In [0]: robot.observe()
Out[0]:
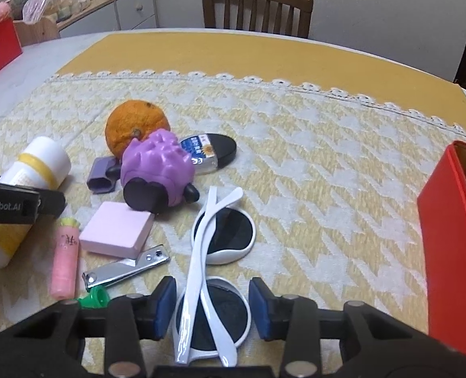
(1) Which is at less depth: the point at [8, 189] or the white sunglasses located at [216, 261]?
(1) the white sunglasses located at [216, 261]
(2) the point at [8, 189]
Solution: 2
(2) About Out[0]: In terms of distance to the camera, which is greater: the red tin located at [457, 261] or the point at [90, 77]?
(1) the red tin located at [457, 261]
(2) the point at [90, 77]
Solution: 2
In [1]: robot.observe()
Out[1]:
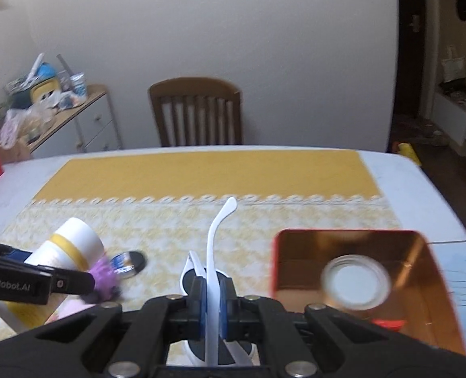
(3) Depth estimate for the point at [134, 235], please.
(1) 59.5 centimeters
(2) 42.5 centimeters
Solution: 2
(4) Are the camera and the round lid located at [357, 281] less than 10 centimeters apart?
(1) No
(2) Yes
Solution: 1
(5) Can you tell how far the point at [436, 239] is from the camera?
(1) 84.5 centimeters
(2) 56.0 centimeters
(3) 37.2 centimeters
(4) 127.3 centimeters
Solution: 3
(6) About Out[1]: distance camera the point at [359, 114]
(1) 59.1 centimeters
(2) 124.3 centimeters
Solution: 2
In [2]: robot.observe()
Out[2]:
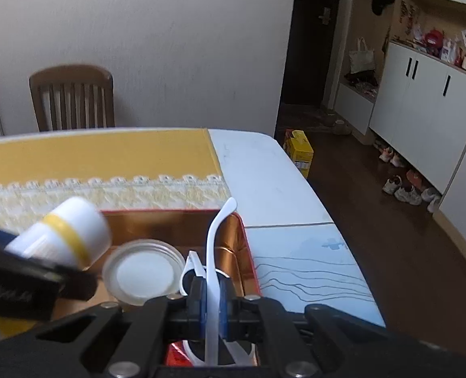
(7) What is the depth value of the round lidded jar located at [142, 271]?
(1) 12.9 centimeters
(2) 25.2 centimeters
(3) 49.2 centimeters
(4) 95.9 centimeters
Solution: 2
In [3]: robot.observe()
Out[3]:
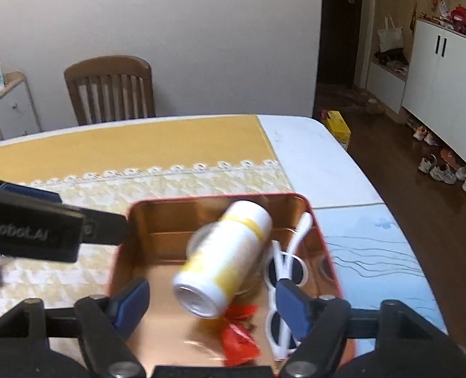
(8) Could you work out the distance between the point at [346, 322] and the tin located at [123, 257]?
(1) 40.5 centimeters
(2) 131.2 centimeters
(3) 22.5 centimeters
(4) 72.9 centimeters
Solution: 3
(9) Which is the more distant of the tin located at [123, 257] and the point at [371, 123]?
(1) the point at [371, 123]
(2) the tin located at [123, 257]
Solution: 1
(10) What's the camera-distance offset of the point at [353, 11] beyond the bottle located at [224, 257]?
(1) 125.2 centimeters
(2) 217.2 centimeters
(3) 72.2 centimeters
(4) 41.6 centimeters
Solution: 2
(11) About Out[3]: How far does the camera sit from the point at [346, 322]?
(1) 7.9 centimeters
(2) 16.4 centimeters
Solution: 1
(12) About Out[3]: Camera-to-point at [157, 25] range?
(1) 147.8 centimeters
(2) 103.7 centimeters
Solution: 2
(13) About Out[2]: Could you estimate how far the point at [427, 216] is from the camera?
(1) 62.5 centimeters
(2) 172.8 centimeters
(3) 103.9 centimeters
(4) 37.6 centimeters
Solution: 2
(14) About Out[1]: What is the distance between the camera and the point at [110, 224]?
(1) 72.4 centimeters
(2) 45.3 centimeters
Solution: 2
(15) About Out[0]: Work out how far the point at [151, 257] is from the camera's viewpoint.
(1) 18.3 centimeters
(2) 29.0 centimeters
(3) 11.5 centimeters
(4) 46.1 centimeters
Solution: 1
